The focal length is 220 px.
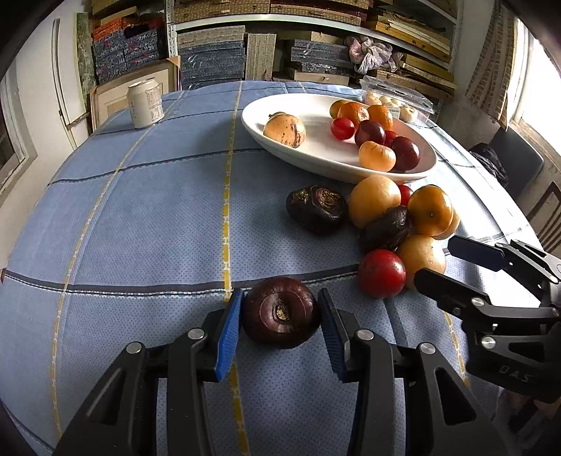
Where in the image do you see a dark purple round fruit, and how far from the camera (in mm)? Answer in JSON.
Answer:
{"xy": [281, 312], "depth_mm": 106}

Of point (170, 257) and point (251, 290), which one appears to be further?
point (170, 257)

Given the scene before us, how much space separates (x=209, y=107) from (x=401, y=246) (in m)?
0.401

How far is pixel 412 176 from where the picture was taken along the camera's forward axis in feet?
0.530

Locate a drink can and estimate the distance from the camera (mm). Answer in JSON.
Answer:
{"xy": [144, 102], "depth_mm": 261}

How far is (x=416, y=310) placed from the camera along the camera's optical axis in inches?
5.06

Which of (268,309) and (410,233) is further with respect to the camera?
(410,233)

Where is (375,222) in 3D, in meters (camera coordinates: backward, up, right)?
(-0.136, 0.011, 0.063)

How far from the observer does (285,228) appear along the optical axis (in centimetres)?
16.6

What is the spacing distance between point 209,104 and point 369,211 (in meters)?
0.394

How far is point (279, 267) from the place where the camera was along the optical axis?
14.5cm

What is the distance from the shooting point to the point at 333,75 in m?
1.015

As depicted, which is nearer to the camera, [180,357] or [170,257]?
[180,357]

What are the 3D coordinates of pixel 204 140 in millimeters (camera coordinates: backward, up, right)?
(-252, 130, -102)

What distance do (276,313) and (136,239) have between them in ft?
0.436

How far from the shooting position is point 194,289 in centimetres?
13.1

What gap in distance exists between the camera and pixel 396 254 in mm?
137

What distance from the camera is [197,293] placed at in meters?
0.130

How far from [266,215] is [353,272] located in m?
0.080
